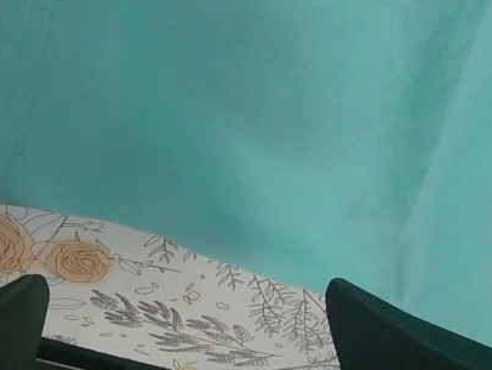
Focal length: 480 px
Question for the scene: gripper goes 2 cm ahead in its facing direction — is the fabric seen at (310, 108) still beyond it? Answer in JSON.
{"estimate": true}

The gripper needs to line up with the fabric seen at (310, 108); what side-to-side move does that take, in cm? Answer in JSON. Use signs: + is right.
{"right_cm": 4.3}

